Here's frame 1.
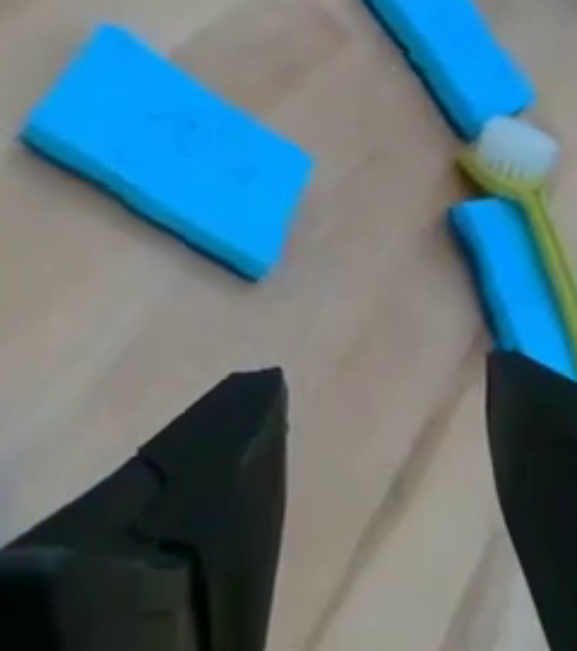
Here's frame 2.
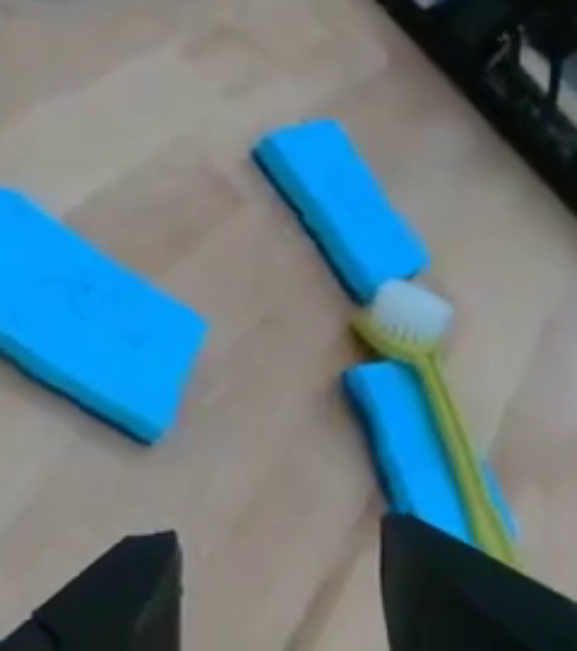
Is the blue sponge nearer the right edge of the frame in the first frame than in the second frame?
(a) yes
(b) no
a
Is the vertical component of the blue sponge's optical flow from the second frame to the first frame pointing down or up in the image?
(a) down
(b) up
b
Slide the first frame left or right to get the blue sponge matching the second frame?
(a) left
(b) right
a
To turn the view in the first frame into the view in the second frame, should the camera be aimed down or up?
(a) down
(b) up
b
